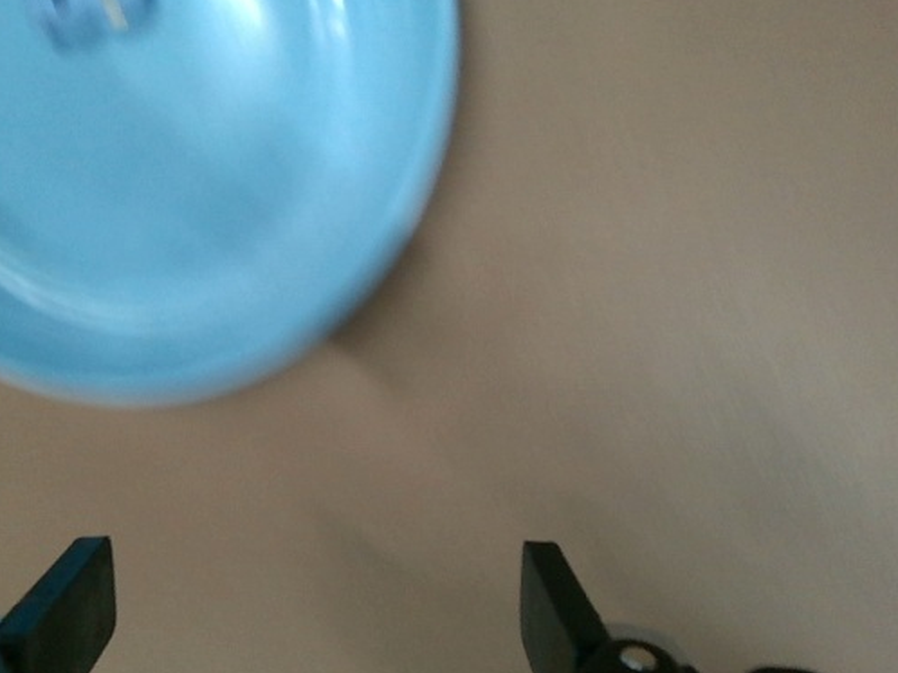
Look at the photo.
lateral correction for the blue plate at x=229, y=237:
left 1.2 inches
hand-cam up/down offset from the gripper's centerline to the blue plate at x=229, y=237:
up 3.2 inches
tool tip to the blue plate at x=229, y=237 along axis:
2.2 inches
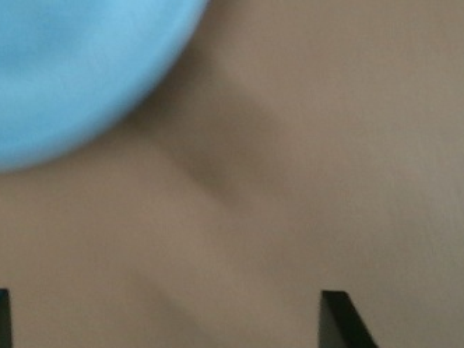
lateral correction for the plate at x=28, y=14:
left 2.1 inches
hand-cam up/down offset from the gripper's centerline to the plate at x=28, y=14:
up 3.8 inches
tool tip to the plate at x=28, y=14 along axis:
1.9 inches
